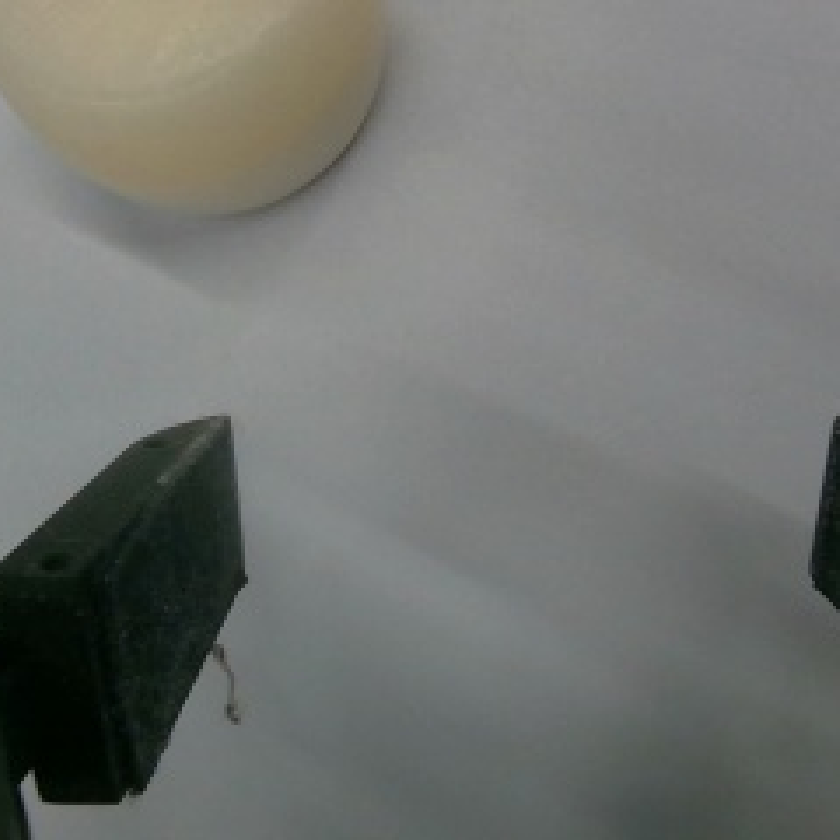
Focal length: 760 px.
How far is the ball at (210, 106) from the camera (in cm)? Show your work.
Actual span ~ 5.5 cm
Endpoints: (12, 106), (369, 106)
Span in pixels = 369 - 12 = 357 px
Depth = focal length * actual span / span in pixels = 760 * 5.5 / 357 = 11.7 cm
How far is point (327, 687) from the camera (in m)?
0.119
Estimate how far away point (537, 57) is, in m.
0.137
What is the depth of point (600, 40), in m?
0.136
